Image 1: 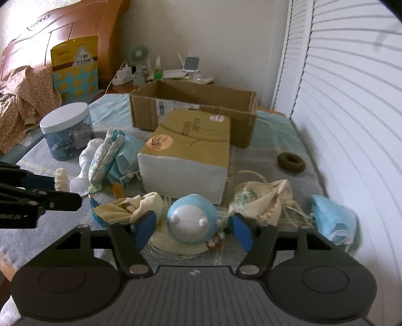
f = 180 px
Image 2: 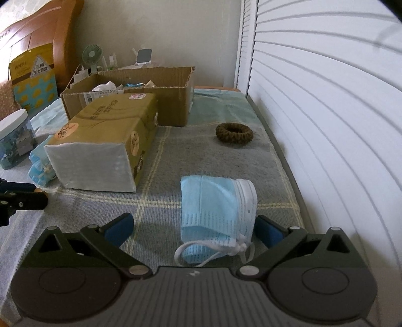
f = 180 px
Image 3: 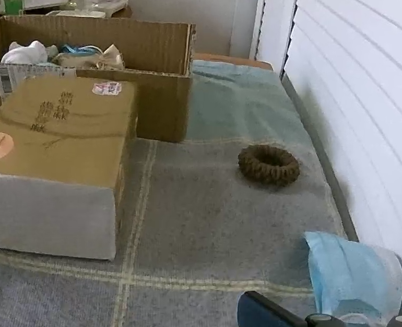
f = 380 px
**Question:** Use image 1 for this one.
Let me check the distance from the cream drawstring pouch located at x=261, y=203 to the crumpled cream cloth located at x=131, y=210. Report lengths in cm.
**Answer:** 12.7cm

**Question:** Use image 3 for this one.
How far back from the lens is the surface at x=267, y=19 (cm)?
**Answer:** 86.0cm

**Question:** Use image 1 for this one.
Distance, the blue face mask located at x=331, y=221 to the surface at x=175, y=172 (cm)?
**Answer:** 17.5cm

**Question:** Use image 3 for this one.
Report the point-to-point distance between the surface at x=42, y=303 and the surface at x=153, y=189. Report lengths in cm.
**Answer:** 11.4cm

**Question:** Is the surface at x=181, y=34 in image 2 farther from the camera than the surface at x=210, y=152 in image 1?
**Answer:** Yes

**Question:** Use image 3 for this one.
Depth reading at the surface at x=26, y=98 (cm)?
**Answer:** 24.8cm

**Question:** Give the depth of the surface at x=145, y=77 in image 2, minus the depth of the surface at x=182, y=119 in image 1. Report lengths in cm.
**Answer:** 9.5cm

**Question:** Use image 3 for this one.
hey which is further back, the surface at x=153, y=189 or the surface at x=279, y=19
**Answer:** The surface at x=279, y=19

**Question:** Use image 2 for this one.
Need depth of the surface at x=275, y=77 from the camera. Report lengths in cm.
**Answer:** 26.3cm

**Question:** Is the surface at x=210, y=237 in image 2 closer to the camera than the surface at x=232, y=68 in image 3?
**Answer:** Yes

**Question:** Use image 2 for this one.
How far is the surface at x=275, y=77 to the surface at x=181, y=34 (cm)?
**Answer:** 74.2cm

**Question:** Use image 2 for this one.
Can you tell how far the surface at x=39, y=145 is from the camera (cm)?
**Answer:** 17.1cm

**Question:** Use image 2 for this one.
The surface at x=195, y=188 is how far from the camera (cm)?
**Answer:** 12.8cm

